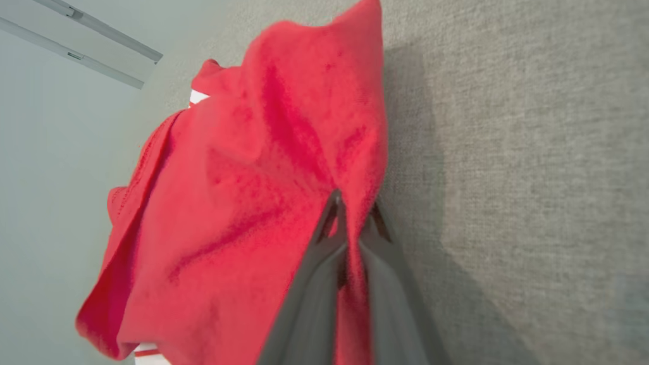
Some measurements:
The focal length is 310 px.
Please report the distance between the lens and the point at (62, 147).
[A] 407.5 centimeters
[B] 191.2 centimeters
[C] 89.7 centimeters
=> C
Measure the straight-line distance from the point at (62, 147) to the point at (434, 181).
[A] 51.5 centimeters
[B] 111.1 centimeters
=> B
Along the viewing direction, how far away is the point at (242, 112)?
[A] 8.5 centimeters
[B] 26.9 centimeters
[C] 47.8 centimeters
[D] 15.2 centimeters
=> D
What is the true 3D distance from the point at (513, 75) to the point at (242, 112)?
[A] 11.8 centimeters
[B] 26.8 centimeters
[C] 17.8 centimeters
[D] 40.4 centimeters
=> A
What's farther from the viewpoint: the point at (488, 221) or the point at (465, 37)?
[A] the point at (488, 221)
[B] the point at (465, 37)
=> B
Could you estimate how far the point at (513, 75) is from the camera?
[A] 6.3 centimeters
[B] 11.0 centimeters
[C] 19.3 centimeters
=> B
I need to know: is the point at (434, 181) over 7.8 centimeters from the camera?
[A] Yes
[B] No
=> A
